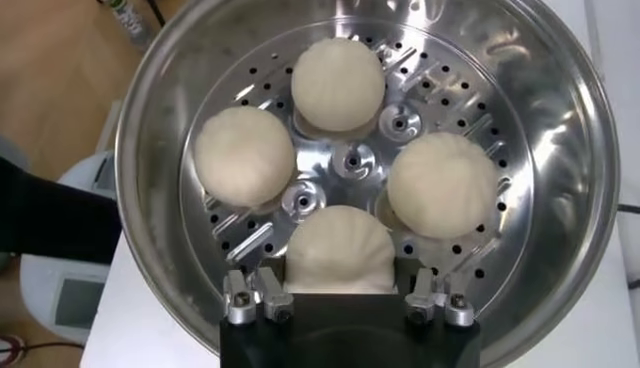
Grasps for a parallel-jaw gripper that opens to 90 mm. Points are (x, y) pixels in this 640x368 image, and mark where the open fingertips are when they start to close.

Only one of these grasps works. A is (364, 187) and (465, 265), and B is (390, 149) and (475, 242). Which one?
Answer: B

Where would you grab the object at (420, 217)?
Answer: [[391, 148], [490, 230]]

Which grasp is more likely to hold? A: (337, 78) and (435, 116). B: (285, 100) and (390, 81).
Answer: B

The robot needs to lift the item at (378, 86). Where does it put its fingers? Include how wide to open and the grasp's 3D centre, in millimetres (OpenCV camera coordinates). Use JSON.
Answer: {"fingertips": [[284, 97], [393, 88]], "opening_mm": 90, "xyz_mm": [12, -76, 270]}

